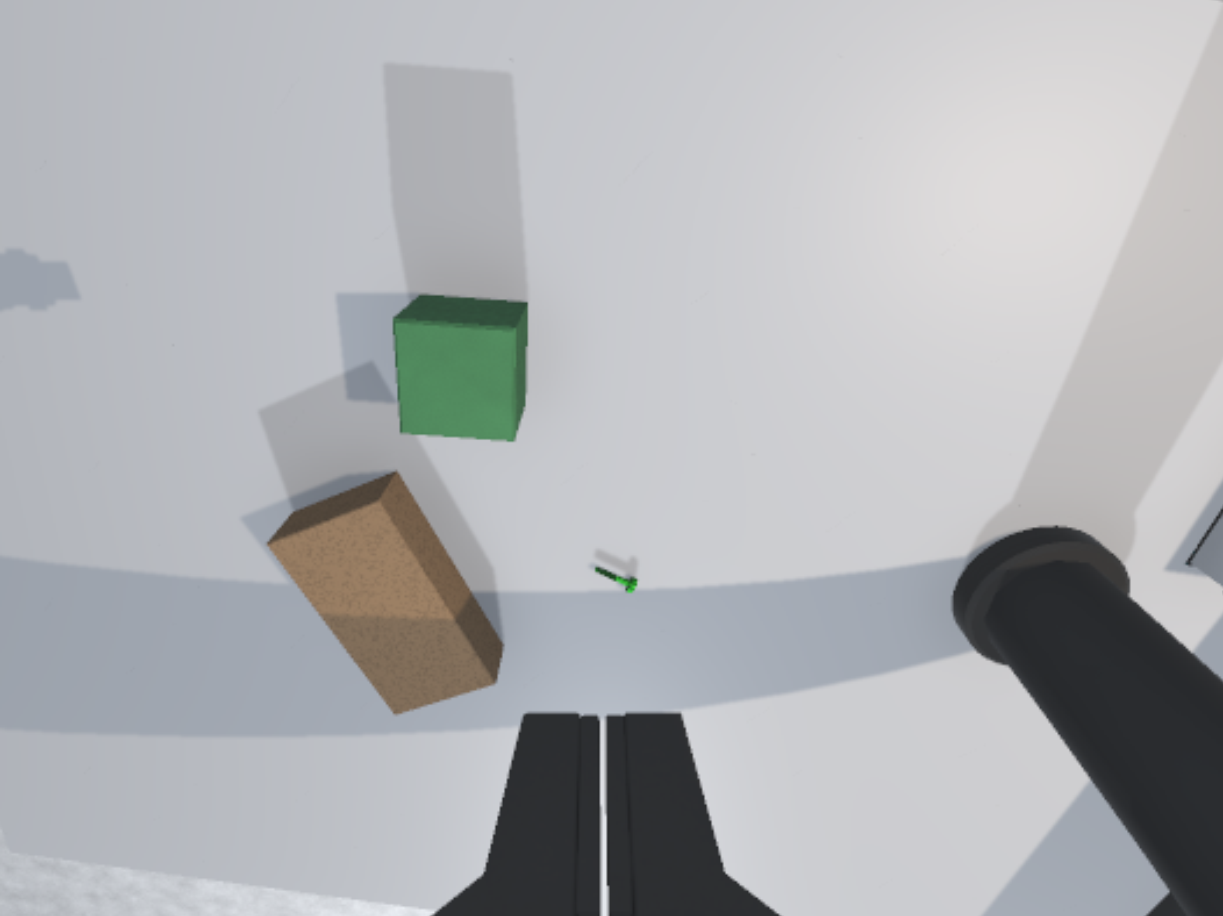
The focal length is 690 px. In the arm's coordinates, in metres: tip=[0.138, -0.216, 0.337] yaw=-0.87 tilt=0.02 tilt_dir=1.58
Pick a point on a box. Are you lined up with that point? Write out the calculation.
Box: at (391, 594)
Spot straight below the gripper: (607, 290)
Gap right in the picture ≈ -0.121 m
Gap up in the picture ≈ -0.154 m
Picture right, in the arm's axes = (cos(yaw), sin(yaw)) = (cos(-0.87), sin(-0.87)) = (0.645, -0.764)
Picture up, in the arm's axes = (-sin(yaw), cos(yaw)) = (0.764, 0.645)
Move = gap right × picture right + gap up × picture up = -0.121 × (0.645, -0.764) + (-0.154) × (0.764, 0.645) = (-0.196, -0.007) m
Target = tip + move = (0.138, -0.216) + (-0.196, -0.007) = (-0.058, -0.223) m
Length of the move = √((-0.196)² + (-0.007)²) = 0.196 m
Lined up (within 0.02 m)? 0.196 ≥ 0.02, so no
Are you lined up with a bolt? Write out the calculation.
Bolt: at (626, 582)
Spot straight below the gripper: (607, 290)
Gap right in the picture ≈ 0.010 m
Gap up in the picture ≈ -0.168 m
Picture right, in the arm's axes = (cos(yaw), sin(yaw)) = (cos(-0.87), sin(-0.87)) = (0.645, -0.764)
Picture up, in the arm's axes = (-sin(yaw), cos(yaw)) = (0.764, 0.645)
Move = gap right × picture right + gap up × picture up = 0.010 × (0.645, -0.764) + (-0.168) × (0.764, 0.645) = (-0.122, -0.116) m
Target = tip + move = (0.138, -0.216) + (-0.122, -0.116) = (0.016, -0.332) m
Length of the move = √((-0.122)² + (-0.116)²) = 0.168 m
Lined up (within 0.02 m)? 0.168 ≥ 0.02, so no
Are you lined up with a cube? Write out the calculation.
Cube: at (461, 366)
Spot straight below the gripper: (607, 290)
Gap right in the picture ≈ -0.064 m
Gap up in the picture ≈ -0.020 m
Picture right, in the arm's axes = (cos(yaw), sin(yaw)) = (cos(-0.87), sin(-0.87)) = (0.645, -0.764)
Picture up, in the arm's axes = (-sin(yaw), cos(yaw)) = (0.764, 0.645)
Move = gap right × picture right + gap up × picture up = -0.064 × (0.645, -0.764) + (-0.020) × (0.764, 0.645) = (-0.057, 0.036) m
Target = tip + move = (0.138, -0.216) + (-0.057, 0.036) = (0.081, -0.180) m
Length of the move = √((-0.057)² + 0.036²) = 0.067 m
Lined up (within 0.02 m)? 0.067 ≥ 0.02, so no
